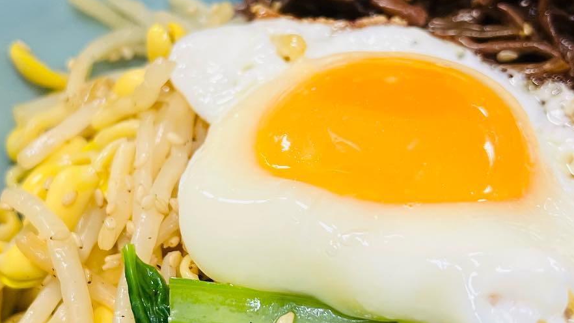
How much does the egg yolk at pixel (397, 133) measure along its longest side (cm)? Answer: 4.4
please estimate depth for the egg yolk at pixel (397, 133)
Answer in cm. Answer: 18.9
